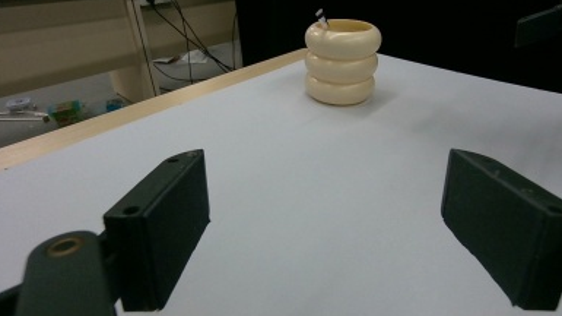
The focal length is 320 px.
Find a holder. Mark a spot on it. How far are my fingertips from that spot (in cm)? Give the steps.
Where the fingertips would meet: pixel (327, 166), depth ≈ 11.4 cm
Holder: pixel (342, 60), depth ≈ 41.0 cm
Forward = object depth - fingertip depth = 41.0 - 11.4 = 29.6 cm
Right of the fingertips ≈ 4.4 cm
Down from the fingertips ≈ -11.6 cm
Straight-line distance = √(forward² + right² + down²) = √(29.6² + 4.4² + (-11.6)²) = 32.1 cm
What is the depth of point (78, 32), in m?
1.306
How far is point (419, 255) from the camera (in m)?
0.237
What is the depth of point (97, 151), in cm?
34.2
